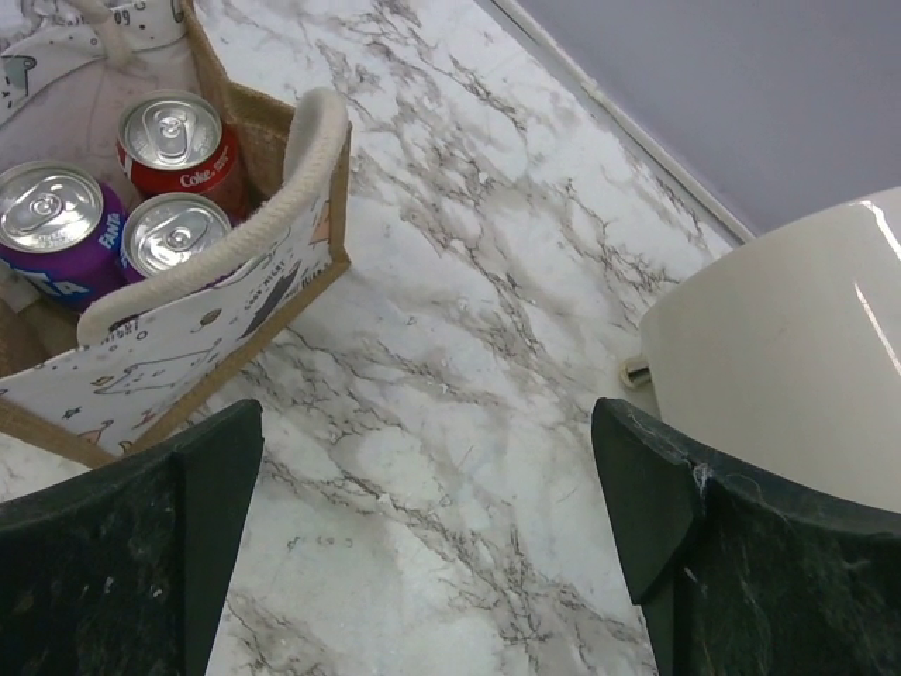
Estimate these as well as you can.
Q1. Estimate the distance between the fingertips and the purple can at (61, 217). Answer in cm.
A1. 24.6

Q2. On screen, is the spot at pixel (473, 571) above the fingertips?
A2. no

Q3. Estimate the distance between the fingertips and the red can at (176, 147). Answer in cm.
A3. 24.7

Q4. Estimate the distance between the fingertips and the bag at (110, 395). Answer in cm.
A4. 20.3

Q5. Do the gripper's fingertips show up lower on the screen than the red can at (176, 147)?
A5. yes

